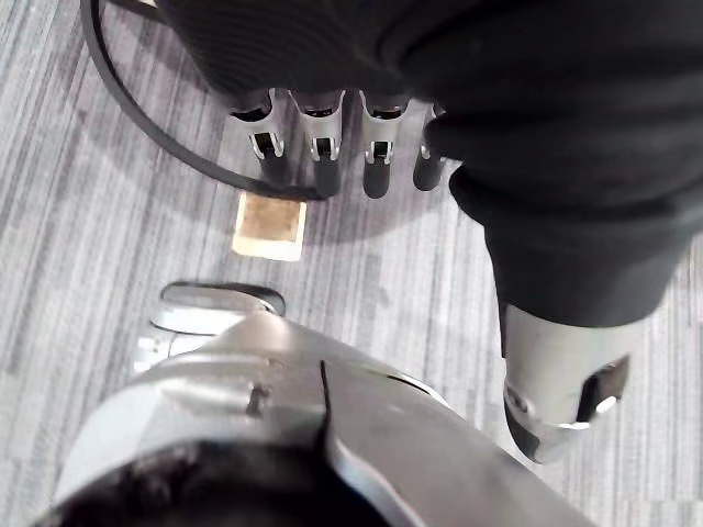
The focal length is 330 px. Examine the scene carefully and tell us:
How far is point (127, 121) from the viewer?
0.52 m

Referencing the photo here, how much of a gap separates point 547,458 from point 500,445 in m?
0.53

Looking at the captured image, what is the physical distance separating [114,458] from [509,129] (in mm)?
193

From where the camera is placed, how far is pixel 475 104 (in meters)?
0.06

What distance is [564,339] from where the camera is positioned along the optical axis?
0.10 m

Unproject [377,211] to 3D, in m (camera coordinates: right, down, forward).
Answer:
(0.030, -0.112, 0.598)

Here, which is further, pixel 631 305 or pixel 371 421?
pixel 371 421

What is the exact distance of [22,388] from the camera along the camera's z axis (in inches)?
18.16

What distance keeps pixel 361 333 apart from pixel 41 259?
0.49 m

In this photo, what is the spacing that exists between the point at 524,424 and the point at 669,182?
0.11 m

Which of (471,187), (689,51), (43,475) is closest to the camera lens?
(689,51)

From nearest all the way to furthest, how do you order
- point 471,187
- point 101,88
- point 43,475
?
point 471,187, point 43,475, point 101,88

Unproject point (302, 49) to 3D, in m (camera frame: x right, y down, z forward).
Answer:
(-0.012, -0.048, 0.072)

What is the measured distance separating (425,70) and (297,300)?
0.51 metres

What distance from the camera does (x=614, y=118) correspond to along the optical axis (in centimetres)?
5.9

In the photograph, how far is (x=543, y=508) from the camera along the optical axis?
0.12m

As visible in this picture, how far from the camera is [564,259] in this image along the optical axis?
0.238 ft

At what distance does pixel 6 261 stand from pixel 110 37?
1.240 ft

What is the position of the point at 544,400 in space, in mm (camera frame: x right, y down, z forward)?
(70, 48, 127)

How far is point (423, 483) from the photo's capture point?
11.3 centimetres

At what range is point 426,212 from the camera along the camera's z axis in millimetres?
618

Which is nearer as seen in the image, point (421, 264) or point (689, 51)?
point (689, 51)

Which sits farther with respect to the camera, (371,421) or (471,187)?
(371,421)
